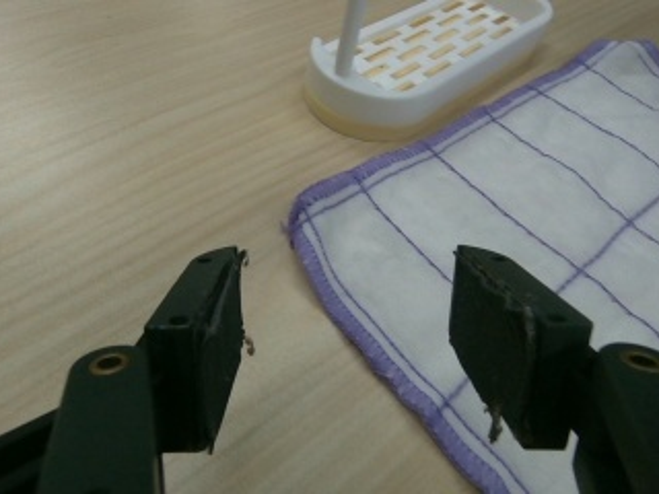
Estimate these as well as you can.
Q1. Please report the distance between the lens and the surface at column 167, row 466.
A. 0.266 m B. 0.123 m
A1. B

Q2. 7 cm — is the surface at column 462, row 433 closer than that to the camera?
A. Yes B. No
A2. B

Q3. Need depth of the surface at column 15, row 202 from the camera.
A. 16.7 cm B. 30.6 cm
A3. A

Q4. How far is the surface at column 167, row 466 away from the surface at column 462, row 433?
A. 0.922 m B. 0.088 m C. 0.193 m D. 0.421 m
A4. B

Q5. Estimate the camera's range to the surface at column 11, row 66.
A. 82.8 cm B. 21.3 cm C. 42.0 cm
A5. B

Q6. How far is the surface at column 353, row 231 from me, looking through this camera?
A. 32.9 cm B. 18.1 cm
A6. B

